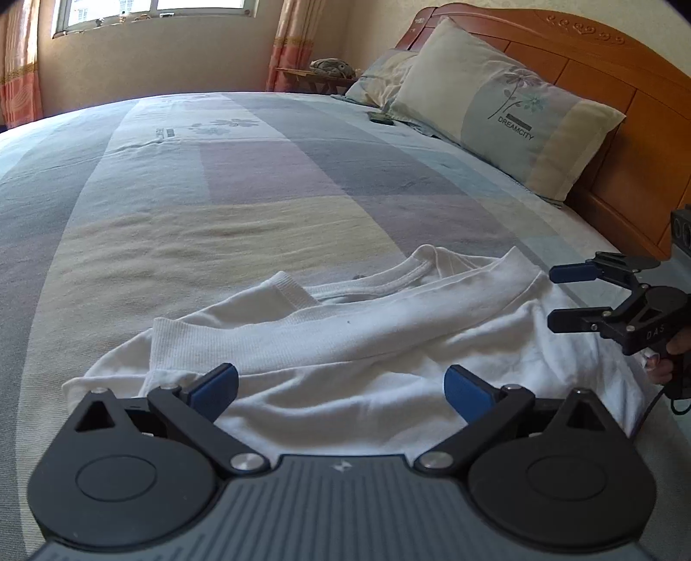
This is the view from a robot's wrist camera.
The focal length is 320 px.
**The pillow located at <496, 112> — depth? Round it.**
67 cm.

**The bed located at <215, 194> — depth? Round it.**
34 cm.

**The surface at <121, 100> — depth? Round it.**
139 cm.

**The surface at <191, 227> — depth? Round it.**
28 cm.

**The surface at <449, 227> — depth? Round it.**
39 cm.

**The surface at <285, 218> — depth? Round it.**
33 cm.

